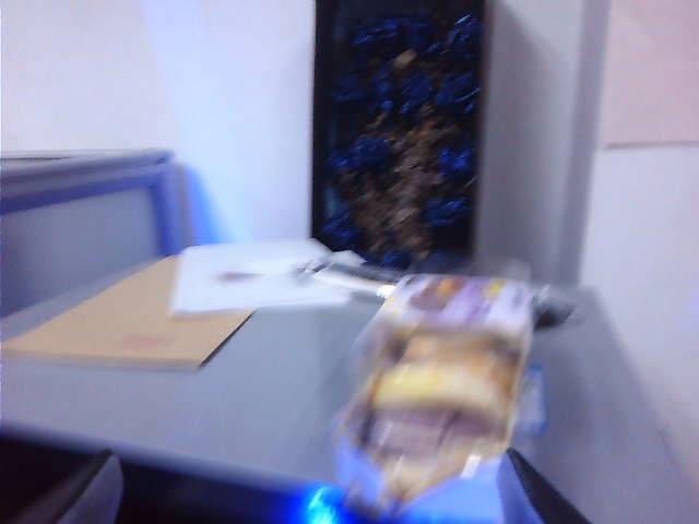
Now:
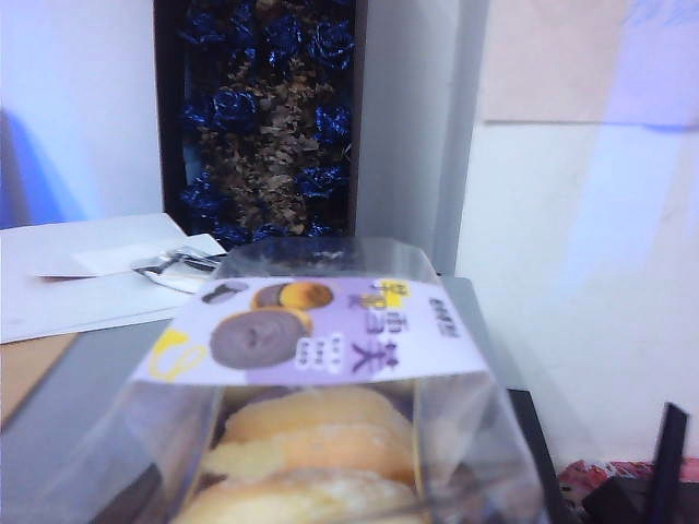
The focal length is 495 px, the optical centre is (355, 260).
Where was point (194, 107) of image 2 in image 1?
[340, 152]
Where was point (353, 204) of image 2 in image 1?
[476, 232]
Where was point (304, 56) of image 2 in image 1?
[433, 104]
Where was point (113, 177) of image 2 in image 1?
[266, 217]
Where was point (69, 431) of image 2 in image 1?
[255, 365]
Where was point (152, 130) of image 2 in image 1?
[300, 177]
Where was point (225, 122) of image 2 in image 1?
[365, 163]
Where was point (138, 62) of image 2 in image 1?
[293, 122]
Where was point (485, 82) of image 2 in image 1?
[605, 110]
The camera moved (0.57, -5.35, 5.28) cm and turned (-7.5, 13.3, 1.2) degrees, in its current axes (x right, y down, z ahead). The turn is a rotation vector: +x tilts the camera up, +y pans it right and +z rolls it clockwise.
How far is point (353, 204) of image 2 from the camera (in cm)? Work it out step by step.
In image 1: (476, 232)
Lens distortion: small
Corrected for the turn = (476, 232) rotated by (7.5, -13.3, -1.2) degrees = (358, 166)
Parallax in y = 166 - 204 = -38 px
Pixels from centre = 166 - 260 = -94 px
Depth = (focal length × move down - pixels from centre × move ahead) / parallax = (495 × (-5.35) - (-94) × 5.28) / (-38) = (-2648.25 - (-496.32)) / (-38) = -2151.93 / (-38) = 56.6 cm
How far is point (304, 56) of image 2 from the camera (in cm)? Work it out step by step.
In image 1: (433, 104)
Lens distortion: small
Corrected for the turn = (433, 104) rotated by (7.5, -13.3, -1.2) degrees = (314, 30)
Parallax in y = 30 - 56 = -26 px
Pixels from centre = 30 - 260 = -230 px
Depth = (focal length × move down - pixels from centre × move ahead) / parallax = (495 × (-5.35) - (-230) × 5.28) / (-26) = (-2648.25 - (-1214.4)) / (-26) = -1433.85 / (-26) = 55.1 cm
